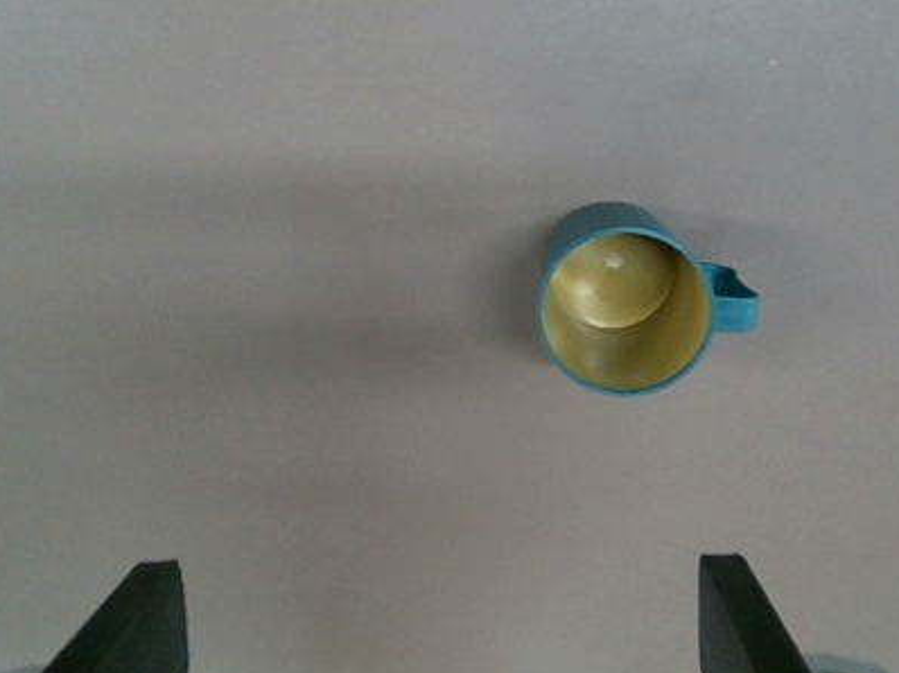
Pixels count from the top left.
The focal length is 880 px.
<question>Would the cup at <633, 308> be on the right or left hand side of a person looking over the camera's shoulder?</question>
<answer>Right</answer>
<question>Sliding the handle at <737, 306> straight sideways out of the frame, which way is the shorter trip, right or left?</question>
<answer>Right</answer>
